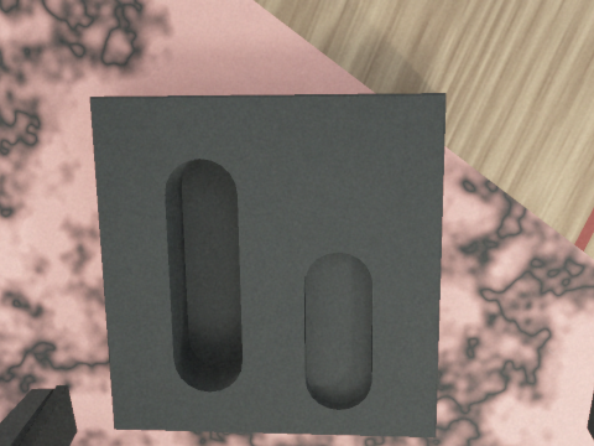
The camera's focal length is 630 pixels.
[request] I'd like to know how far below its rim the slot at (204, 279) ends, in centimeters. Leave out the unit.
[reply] 1.3
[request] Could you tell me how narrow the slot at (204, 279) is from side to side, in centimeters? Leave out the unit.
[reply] 1.6
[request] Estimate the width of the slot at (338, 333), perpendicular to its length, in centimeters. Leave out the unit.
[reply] 1.5
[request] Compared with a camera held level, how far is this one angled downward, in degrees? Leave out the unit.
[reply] 78
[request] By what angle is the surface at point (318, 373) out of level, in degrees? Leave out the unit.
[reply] 0
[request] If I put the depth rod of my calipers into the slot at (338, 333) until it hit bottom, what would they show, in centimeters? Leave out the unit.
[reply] 0.3
